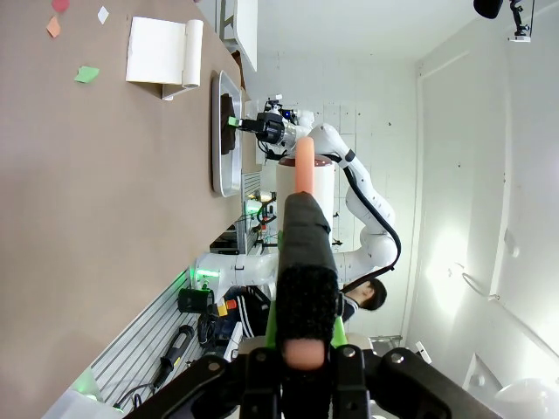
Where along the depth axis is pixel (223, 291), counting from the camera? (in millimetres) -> Maybe 1130 millimetres.
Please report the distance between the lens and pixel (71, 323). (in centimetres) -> Close to 26.8 centimetres.
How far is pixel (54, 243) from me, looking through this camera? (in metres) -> Maybe 0.253 metres.
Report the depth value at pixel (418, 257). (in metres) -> It's about 4.102 metres away.
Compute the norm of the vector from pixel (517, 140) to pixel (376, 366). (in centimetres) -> I get 256.2 centimetres.
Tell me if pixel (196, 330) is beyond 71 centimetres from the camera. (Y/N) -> Y.
